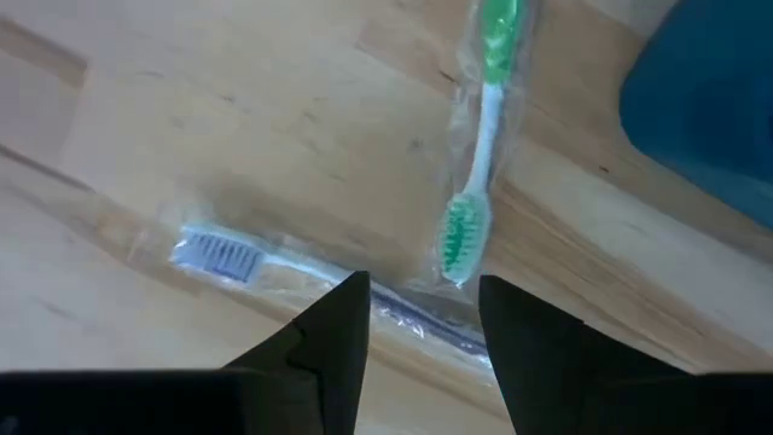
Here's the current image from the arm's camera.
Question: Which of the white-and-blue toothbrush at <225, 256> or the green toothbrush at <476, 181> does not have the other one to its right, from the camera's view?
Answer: The green toothbrush.

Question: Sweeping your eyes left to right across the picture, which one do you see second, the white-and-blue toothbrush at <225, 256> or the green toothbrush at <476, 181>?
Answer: The green toothbrush.

